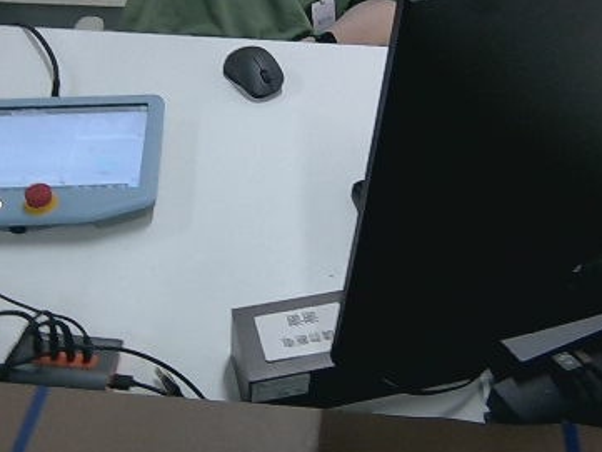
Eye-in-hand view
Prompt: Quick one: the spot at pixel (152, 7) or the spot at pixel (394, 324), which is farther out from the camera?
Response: the spot at pixel (152, 7)

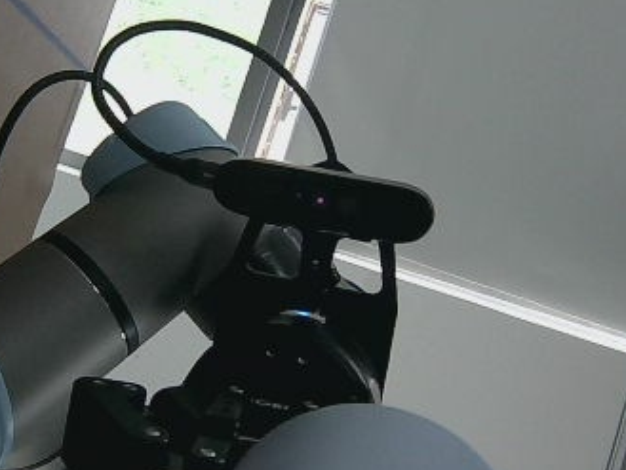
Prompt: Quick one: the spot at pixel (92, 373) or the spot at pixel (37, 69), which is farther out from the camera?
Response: the spot at pixel (37, 69)

